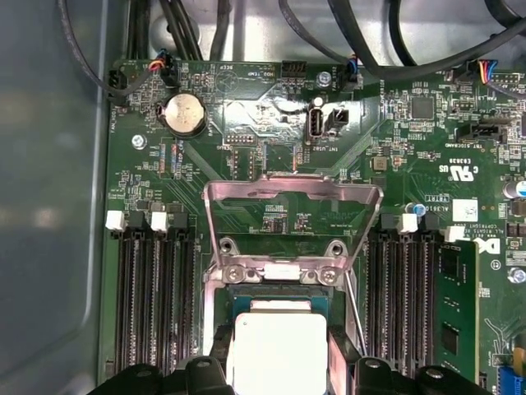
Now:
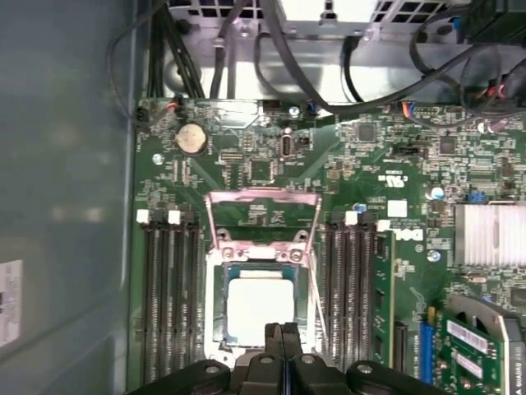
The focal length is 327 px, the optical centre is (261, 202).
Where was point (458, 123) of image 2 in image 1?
out of view
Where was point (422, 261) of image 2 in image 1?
[501, 282]
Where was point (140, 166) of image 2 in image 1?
[115, 152]
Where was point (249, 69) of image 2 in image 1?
[262, 25]
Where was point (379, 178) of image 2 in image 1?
[440, 168]
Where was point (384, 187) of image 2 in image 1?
[447, 181]
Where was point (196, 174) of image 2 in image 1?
[191, 162]
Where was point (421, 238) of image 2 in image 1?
[498, 250]
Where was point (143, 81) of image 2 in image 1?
[122, 41]
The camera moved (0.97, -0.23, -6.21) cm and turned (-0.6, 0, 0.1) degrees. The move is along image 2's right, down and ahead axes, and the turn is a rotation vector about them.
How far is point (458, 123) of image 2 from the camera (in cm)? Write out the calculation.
In image 1: out of view, so can't triangulate
Estimated depth ~ 22.6 cm
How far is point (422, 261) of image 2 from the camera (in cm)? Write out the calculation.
In image 1: (501, 282)
Lens distortion: small
Corrected for the turn = (501, 282) rotated by (0.6, 0, -0.1) degrees = (501, 278)
Parallax in x = 501 - 422 = 79 px
Pixels from centre = 501 - 261 = 240 px
Depth = (focal length * move right - pixels from centre * move ahead) / parallax = (327 * 0.97 - 240 * (-6.21)) / 79 = (317.19 - (-1490.4)) / 79 = 1807.59 / 79 = 22.9 cm
